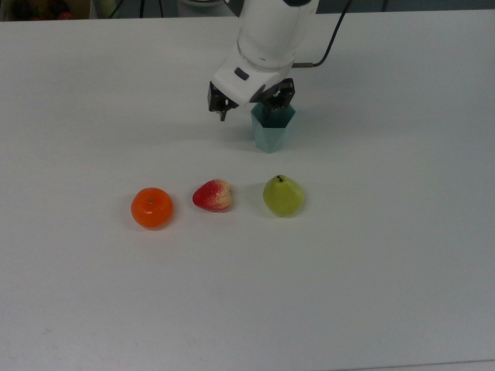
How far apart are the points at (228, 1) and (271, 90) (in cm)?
15.7
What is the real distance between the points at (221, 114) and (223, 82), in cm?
18.4
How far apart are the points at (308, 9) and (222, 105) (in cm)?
28.6
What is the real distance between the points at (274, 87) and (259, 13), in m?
0.168
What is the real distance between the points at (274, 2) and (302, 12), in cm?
3.6
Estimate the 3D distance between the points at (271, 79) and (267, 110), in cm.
17.8
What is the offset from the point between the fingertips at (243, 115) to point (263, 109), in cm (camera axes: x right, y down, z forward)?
3.6, -1.1, 0.1
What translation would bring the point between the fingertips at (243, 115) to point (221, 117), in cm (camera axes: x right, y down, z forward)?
-4.0, 0.7, -1.9
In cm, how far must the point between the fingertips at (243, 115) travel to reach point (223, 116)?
4.6
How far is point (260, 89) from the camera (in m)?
0.642
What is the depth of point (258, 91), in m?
0.651
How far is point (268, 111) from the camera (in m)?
0.824
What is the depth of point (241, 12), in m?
0.603
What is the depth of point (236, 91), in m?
0.635
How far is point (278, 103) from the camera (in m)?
0.810
